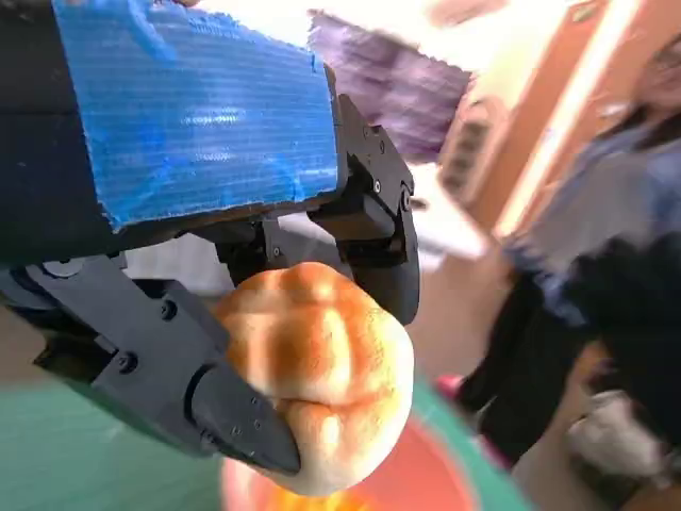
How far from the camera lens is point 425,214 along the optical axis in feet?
4.373

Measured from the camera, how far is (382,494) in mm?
375

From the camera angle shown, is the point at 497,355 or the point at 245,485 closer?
the point at 245,485

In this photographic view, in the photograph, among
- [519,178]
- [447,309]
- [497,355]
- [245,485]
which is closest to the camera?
[245,485]

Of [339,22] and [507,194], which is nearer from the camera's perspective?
[339,22]

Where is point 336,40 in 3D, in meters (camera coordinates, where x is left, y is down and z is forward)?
(0.007, -0.592, 1.131)

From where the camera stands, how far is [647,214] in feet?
3.511

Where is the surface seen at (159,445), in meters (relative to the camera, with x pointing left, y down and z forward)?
(0.168, 0.175, 0.386)

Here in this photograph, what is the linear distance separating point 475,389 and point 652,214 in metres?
0.919

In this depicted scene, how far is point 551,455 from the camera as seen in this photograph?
1.730m

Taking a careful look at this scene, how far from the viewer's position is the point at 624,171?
111.5cm

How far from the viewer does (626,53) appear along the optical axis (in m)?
2.661

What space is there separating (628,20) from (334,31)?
8.781 ft

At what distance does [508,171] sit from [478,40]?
140.0 cm

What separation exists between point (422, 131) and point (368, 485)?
1175 millimetres

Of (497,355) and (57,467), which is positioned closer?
(57,467)

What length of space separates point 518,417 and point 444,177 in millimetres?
3487

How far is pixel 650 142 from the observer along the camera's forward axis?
3.628ft

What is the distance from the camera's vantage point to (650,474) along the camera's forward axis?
150.5 centimetres

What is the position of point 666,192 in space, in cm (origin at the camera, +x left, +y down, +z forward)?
(-82.2, -16.6, 103.8)

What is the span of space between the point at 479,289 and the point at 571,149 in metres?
1.216

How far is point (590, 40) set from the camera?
3.062m

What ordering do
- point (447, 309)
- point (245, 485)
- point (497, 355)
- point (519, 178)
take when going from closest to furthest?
point (245, 485), point (497, 355), point (447, 309), point (519, 178)
